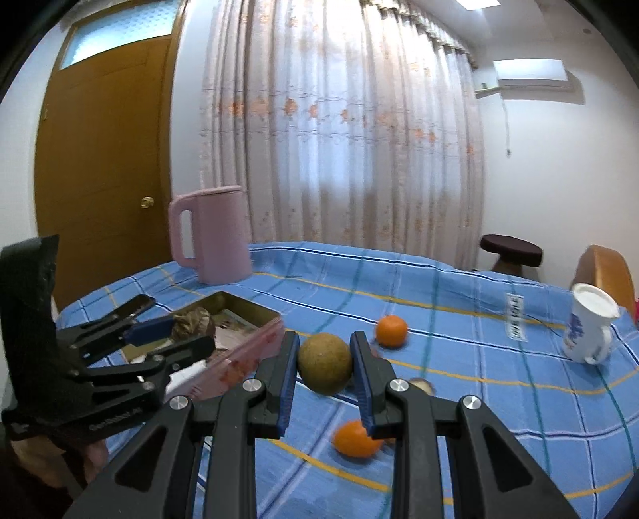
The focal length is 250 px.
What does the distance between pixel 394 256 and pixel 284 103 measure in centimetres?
104.0

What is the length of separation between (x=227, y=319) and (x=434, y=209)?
1.82m

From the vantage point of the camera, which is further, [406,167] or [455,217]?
[455,217]

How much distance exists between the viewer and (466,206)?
1.93 meters

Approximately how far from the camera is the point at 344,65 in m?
1.04

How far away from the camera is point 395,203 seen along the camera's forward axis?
1494 millimetres

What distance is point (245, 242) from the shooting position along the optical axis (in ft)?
1.80

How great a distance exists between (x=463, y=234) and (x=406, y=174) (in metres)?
1.00

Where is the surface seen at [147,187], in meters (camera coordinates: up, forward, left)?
(0.416, 0.892, 0.830)

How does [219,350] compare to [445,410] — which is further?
[219,350]

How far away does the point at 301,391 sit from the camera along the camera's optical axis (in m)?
0.24

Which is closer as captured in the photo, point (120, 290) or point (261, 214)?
point (120, 290)

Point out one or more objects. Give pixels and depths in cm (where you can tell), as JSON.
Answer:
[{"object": "tin", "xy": [256, 315], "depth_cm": 34.8}, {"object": "round greenish-brown fruit", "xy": [326, 363], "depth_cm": 9.9}, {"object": "white mug", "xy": [589, 329]}]

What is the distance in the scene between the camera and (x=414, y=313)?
0.38 meters

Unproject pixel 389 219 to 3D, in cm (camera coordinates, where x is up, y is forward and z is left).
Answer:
(34.6, 146.2, -42.1)

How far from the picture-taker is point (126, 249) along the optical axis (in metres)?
0.89

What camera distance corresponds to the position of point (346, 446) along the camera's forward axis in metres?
0.16

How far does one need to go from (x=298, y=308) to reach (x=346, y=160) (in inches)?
44.29
